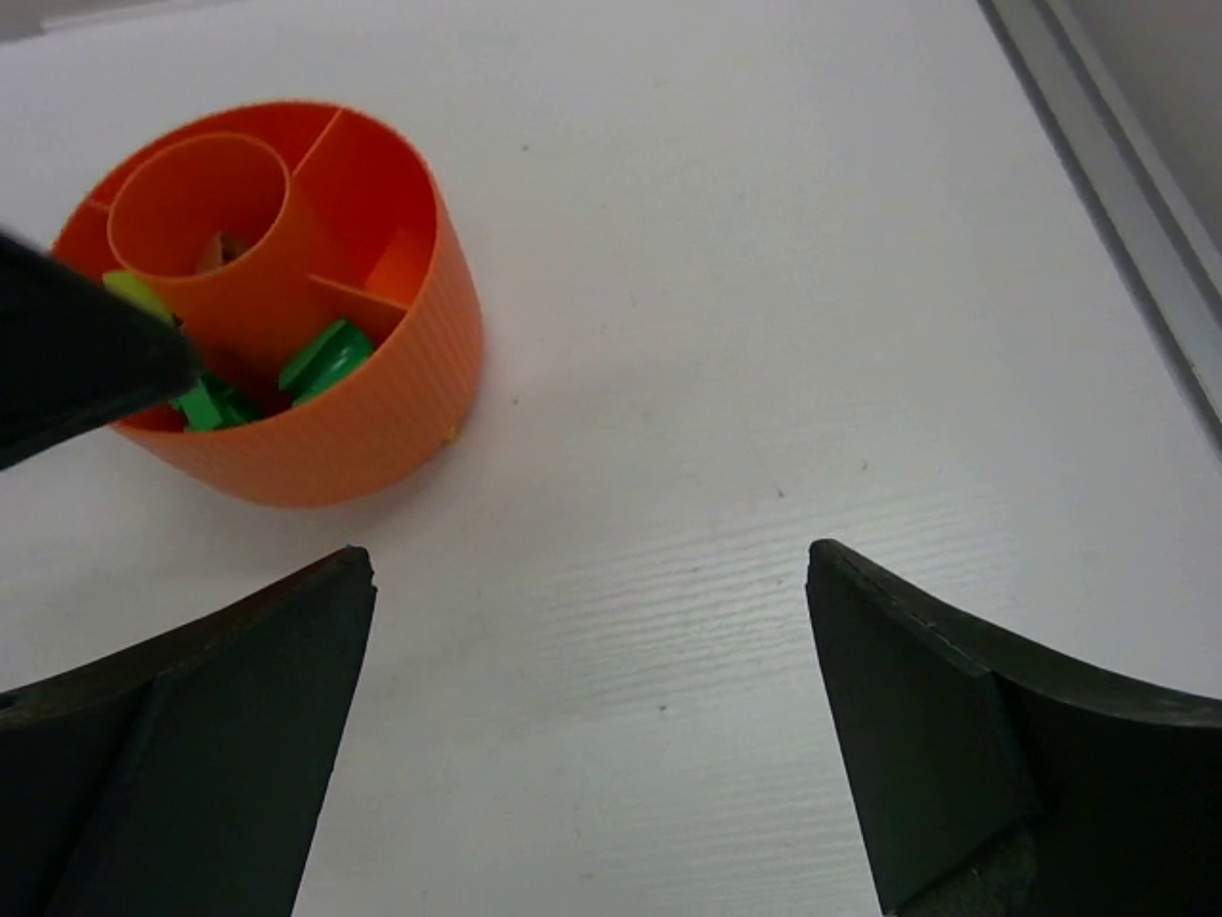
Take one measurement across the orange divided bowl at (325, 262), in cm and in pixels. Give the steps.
True size ≈ 16.3 cm
Edges: (210, 118), (345, 500)
Size in pixels = √((345 - 210)² + (500 - 118)²) = 405 px
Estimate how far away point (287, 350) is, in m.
0.274
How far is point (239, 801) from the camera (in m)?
0.097
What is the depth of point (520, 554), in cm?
31.4
